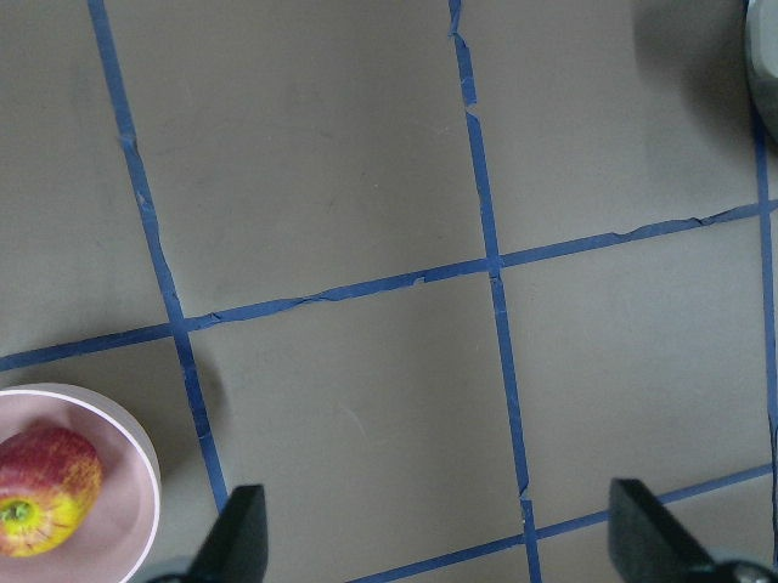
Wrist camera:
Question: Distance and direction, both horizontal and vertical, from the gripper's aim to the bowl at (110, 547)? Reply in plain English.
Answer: Roughly 21.4 cm to the left and 14.6 cm down.

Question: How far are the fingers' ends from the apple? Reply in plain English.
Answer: 29.2 cm from the fingertips.

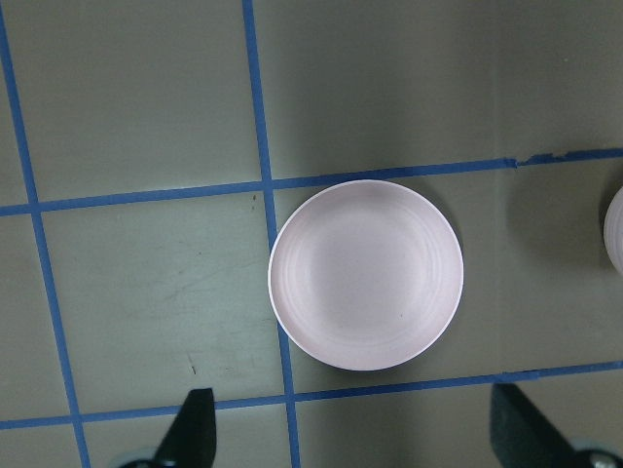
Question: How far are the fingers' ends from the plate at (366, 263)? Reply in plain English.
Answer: 32.5 cm from the fingertips.

